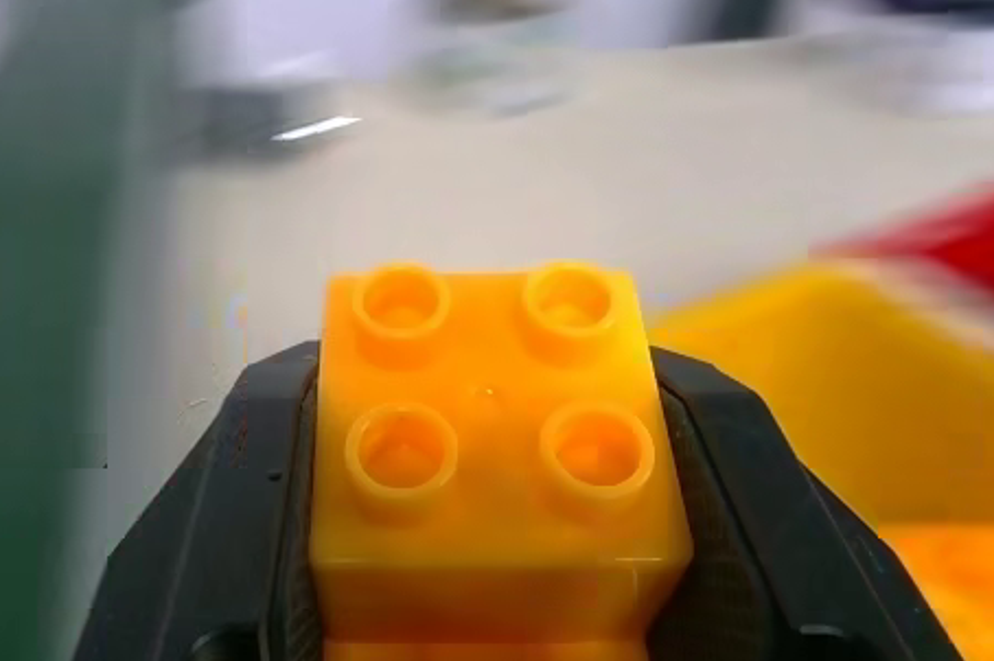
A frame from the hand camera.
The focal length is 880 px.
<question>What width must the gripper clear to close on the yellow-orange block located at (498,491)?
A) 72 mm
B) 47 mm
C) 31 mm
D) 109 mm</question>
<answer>C</answer>
